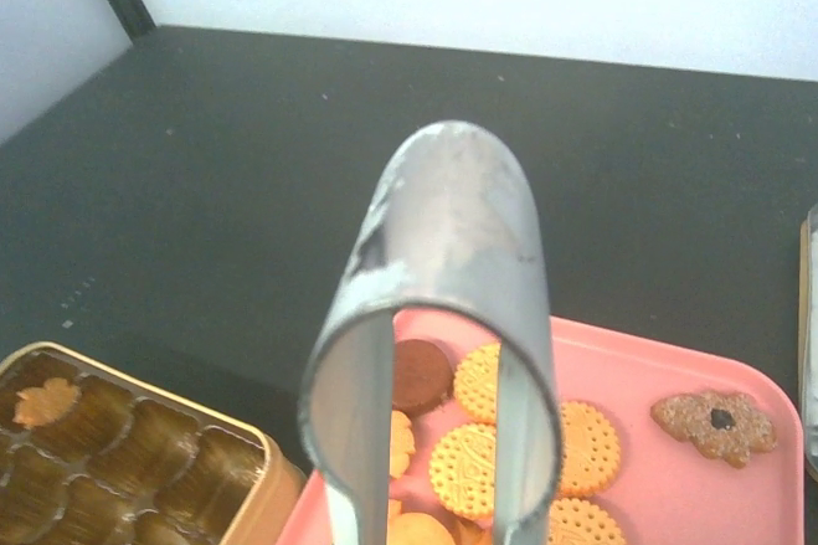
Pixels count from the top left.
Vertically in the frame, which direction is the tray at <704, 513> from the cookie at <715, 420>: down or up? Format: JSON
Answer: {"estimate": "down"}
Is the cookie at <715, 420> narrow enough for a 2cm grip? Format: JSON
Answer: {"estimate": false}
Right or left? Which way must the tray at <704, 513> be moved for it to appear horizontally centred in the photo? Format: JSON
Answer: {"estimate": "left"}
Toward which side of the image, left or right, must the cookie at <715, 420> move to be horizontally centred? Format: JSON
Answer: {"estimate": "left"}
